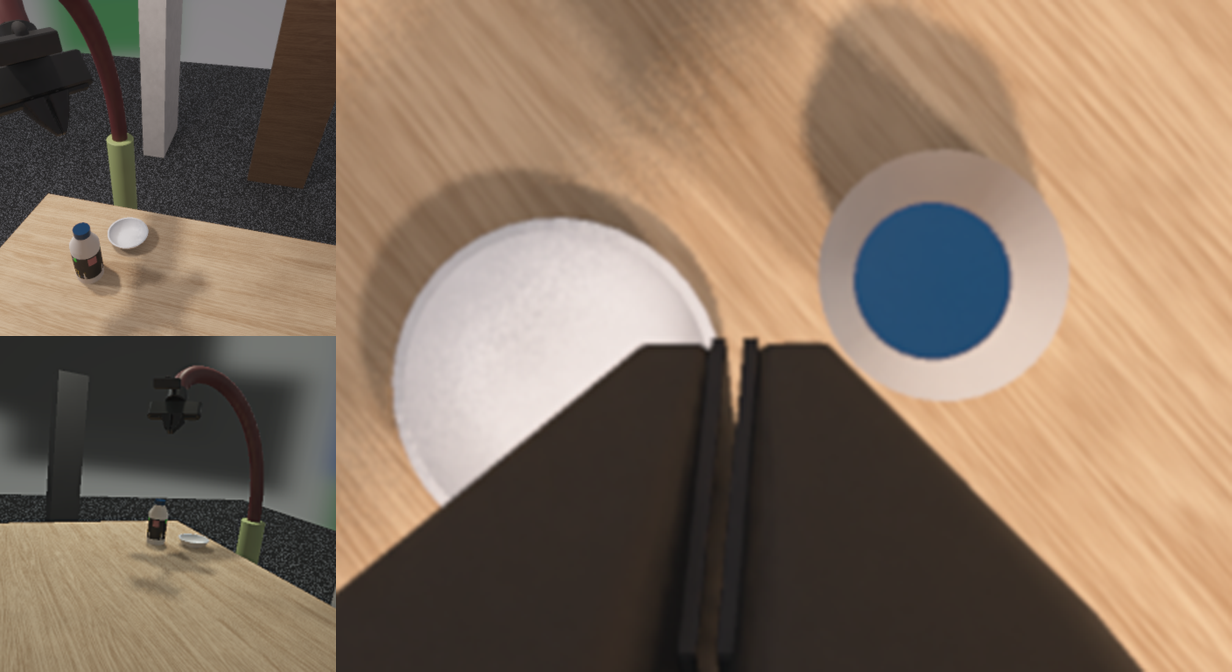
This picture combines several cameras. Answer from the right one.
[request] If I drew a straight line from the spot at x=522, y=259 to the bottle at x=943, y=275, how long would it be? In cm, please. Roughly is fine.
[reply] 16 cm
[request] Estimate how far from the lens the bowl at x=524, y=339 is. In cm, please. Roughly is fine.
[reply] 43 cm
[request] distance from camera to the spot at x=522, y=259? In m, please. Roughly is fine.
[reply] 0.42 m
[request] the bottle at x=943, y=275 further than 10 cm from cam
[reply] Yes
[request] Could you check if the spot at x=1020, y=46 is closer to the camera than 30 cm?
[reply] No
